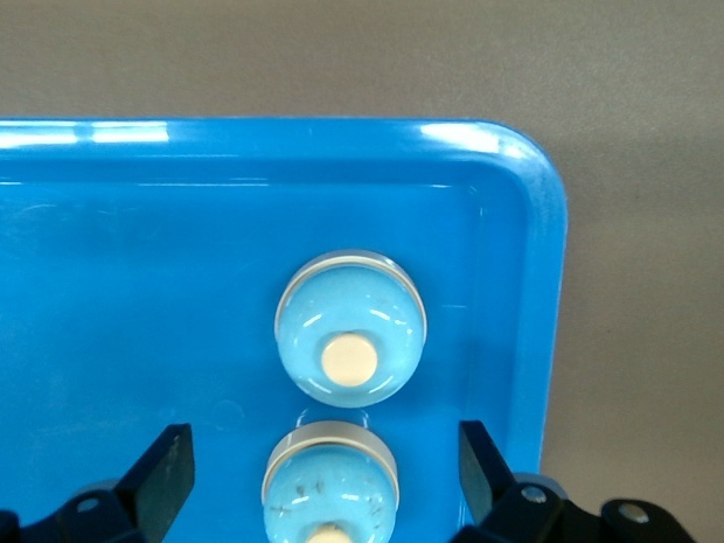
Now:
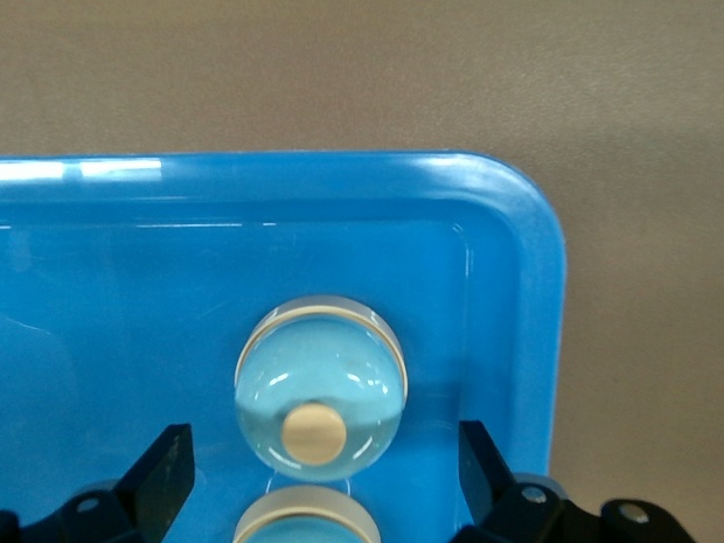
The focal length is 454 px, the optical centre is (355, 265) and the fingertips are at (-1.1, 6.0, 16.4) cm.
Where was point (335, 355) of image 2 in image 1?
[366, 296]
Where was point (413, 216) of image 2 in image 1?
[434, 179]
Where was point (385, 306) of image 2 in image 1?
[407, 261]
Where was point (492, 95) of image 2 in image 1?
[506, 74]
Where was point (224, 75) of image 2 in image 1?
[272, 53]
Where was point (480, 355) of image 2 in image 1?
[488, 321]
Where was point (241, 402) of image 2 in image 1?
[283, 338]
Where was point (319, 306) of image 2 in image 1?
[350, 256]
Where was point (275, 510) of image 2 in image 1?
[303, 441]
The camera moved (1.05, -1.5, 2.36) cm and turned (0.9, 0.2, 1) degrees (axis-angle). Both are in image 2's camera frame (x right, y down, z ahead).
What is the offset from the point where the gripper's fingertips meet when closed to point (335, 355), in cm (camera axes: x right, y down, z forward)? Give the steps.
Same point in image 1: (366, 296)
Lens distortion: small
Corrected for the turn = (366, 296) rotated by (-0.9, -0.2, -1) degrees = (365, 303)
Shift in y = 303 - 355 = -52 px
Pixels from centre = 303 - 265 = 38 px
Depth = (focal length * move down - pixels from centre * move ahead) / shift = (454 * (-1.5) - 38 * 2.36) / (-52) = (-681 - 89.68) / (-52) = -770.68 / (-52) = 14.8 cm
Right of the camera = (x - centre x) * depth / focal length = (335 - 355) * 14.8 / 454 = -0.7 cm
Down from the camera = (y - centre y) * depth / focal length = (355 - 265) * 14.8 / 454 = 2.9 cm
From the fingertips = (right, down, depth) - fingertips = (-0.7, 2.9, 14.8) - (-1.1, 6.0, 16.4) = (0.4, -3.1, -1.6) cm
Between the fingers? no
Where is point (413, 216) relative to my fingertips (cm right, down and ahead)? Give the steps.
Same point in image 1: (434, 179)
Lens distortion: small
Corrected for the turn = (434, 179) rotated by (-0.9, -0.2, -1) degrees = (431, 185)
Shift in y = 185 - 216 = -31 px
Pixels from centre = 185 - 265 = -80 px
Depth = (focal length * move down - pixels from centre * move ahead) / shift = (454 * (-1.5) - (-80) * 2.36) / (-31) = (-681 - (-188.8)) / (-31) = -492.2 / (-31) = 15.9 cm
Right of the camera = (x - centre x) * depth / focal length = (413 - 355) * 15.9 / 454 = 2.0 cm
Down from the camera = (y - centre y) * depth / focal length = (216 - 265) * 15.9 / 454 = -1.7 cm
From the fingertips = (right, down, depth) - fingertips = (2.0, -1.7, 15.9) - (-1.1, 6.0, 16.4) = (3.1, -7.7, -0.5) cm
Between the fingers? no
